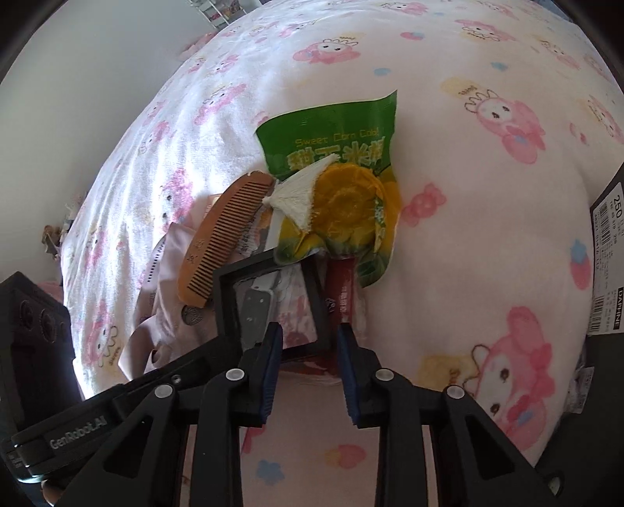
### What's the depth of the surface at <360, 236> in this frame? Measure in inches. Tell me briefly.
About 5.1 in from the camera.

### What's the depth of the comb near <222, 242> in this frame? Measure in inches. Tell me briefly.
About 6.7 in from the camera.

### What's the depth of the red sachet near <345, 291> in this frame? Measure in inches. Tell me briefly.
About 5.5 in from the camera.

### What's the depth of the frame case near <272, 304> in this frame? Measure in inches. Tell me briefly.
About 6.0 in from the camera.

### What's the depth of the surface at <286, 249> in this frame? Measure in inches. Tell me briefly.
About 5.0 in from the camera.

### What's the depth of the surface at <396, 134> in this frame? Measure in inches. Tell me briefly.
About 5.8 in from the camera.

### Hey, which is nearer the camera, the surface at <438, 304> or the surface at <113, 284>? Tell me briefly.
The surface at <438, 304> is in front.

